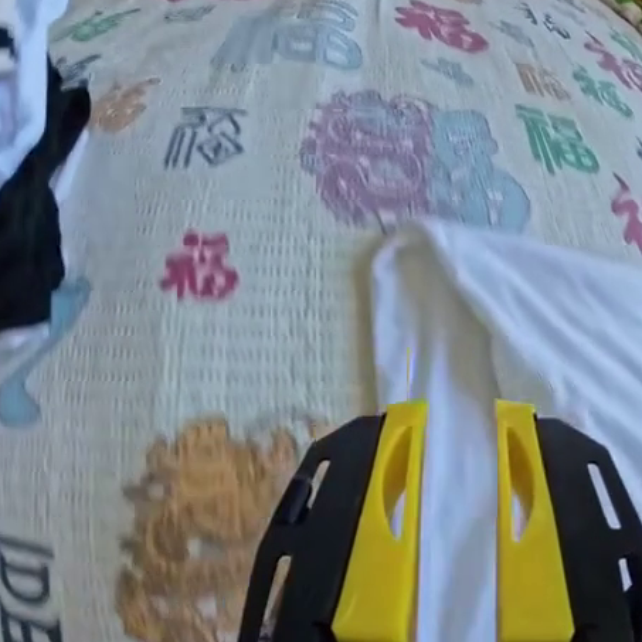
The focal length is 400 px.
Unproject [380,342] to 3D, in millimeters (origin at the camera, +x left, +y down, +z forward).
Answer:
(-36, 13, 241)

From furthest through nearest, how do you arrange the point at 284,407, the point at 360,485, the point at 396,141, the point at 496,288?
the point at 396,141 > the point at 496,288 > the point at 284,407 > the point at 360,485

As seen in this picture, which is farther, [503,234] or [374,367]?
[503,234]

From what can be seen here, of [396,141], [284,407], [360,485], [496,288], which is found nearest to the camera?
[360,485]

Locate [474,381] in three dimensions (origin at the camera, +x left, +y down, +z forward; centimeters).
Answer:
(-9.5, 3.7, 23.4)

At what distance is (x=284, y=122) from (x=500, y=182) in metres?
0.187

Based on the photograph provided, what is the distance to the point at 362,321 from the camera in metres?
0.250

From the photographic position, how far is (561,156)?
0.346 m

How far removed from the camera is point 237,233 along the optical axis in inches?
10.47

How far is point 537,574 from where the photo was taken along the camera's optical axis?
0.054 metres

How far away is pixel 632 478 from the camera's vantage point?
0.663ft

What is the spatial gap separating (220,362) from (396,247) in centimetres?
13.7

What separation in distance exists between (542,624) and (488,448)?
18.7 cm

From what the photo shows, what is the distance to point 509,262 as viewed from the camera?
275 millimetres

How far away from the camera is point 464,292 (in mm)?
260

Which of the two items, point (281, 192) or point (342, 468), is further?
point (281, 192)

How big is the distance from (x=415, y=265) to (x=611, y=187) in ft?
0.878

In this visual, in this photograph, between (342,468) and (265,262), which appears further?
(265,262)

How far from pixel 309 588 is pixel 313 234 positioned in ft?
0.767

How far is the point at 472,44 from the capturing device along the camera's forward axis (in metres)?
0.428

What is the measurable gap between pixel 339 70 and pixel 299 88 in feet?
0.174

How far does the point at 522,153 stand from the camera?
0.337 meters

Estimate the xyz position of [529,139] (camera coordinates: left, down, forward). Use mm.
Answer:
(-194, -194, 349)
